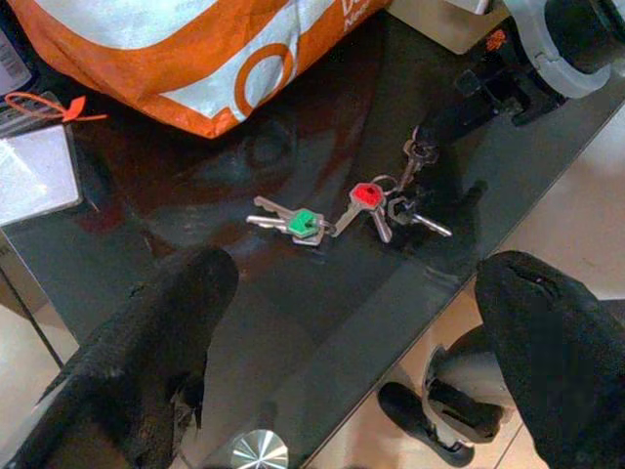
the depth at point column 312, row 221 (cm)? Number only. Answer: 25.6
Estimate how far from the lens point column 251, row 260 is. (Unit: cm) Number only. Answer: 24.9
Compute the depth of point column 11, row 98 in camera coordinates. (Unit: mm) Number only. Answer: 298
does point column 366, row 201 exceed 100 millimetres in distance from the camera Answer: yes
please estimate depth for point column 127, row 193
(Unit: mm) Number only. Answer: 269
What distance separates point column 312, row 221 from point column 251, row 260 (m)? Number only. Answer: 0.046
